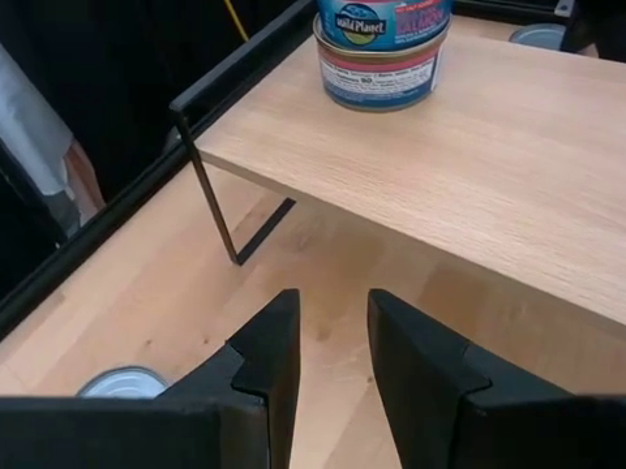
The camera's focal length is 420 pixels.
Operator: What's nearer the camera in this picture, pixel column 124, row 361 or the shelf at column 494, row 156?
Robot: the shelf at column 494, row 156
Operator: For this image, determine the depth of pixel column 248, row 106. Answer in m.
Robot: roughly 0.309 meters
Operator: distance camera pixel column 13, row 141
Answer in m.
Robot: roughly 1.153 meters
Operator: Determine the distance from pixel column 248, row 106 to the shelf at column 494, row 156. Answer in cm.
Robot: roughly 17.1 centimeters
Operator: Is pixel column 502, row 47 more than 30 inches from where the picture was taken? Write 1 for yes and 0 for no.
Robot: 0
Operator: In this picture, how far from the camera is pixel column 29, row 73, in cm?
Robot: roughly 108.7 centimeters
